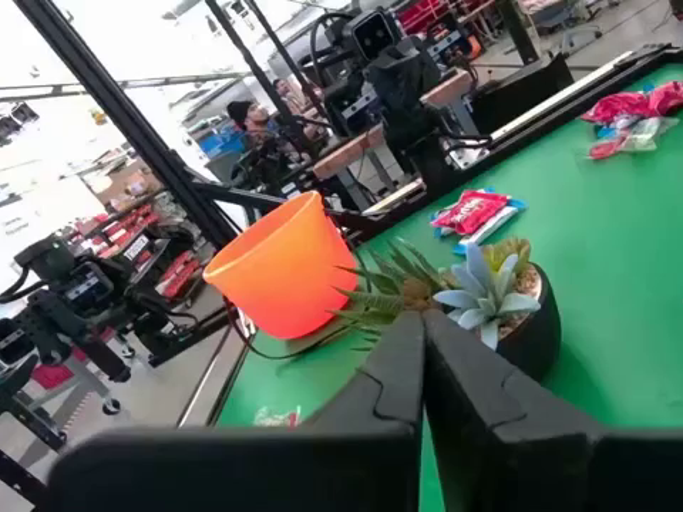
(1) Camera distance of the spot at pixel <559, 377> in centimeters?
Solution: Somewhere near 30.8cm.
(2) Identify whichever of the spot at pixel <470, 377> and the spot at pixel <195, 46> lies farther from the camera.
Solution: Looks like the spot at pixel <195, 46>.
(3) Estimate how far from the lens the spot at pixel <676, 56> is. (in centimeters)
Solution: The depth is 67.7cm.
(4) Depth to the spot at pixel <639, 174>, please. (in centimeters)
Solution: It's about 46.0cm away.
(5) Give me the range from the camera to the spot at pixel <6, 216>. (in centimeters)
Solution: Looks like 404.6cm.
